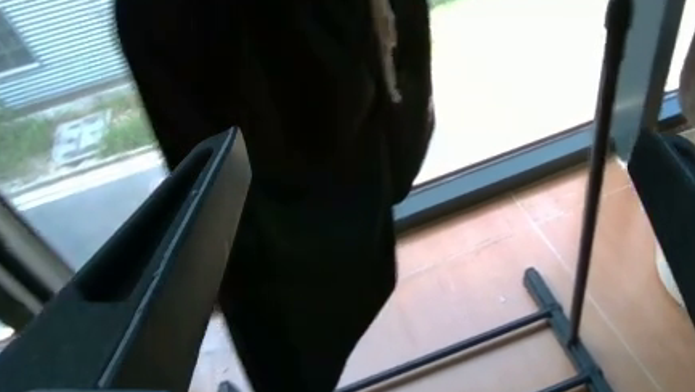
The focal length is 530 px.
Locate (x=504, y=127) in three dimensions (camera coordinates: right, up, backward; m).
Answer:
(0.419, 0.181, -1.335)

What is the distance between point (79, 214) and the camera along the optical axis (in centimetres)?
120.5

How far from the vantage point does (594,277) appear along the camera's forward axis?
118.1 cm

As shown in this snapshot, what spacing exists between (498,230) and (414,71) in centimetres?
79.3

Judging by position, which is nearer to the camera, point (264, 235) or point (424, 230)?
point (264, 235)

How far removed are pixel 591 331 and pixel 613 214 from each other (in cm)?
33.7

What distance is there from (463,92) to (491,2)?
225mm

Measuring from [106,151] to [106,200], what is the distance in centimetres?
15.5

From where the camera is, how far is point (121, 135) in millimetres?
1085

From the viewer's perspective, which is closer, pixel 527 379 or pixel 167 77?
pixel 167 77

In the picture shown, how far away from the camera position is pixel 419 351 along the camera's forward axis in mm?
1175

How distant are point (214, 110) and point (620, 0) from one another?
435mm

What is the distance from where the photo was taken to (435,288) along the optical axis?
126.3 cm

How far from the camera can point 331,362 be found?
23.79 inches

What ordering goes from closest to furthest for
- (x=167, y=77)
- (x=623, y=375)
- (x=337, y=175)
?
(x=167, y=77)
(x=337, y=175)
(x=623, y=375)

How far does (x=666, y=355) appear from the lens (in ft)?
3.40

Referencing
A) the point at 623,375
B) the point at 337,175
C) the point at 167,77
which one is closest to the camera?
the point at 167,77

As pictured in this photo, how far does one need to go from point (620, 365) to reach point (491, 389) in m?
0.27

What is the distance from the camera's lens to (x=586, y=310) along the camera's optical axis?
113.7cm

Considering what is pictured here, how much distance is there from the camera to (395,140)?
646mm

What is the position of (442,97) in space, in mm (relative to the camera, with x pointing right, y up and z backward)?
(227, 234, -1207)

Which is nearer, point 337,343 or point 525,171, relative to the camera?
point 337,343

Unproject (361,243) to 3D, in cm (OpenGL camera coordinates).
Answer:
(1.8, -5.0, -56.4)
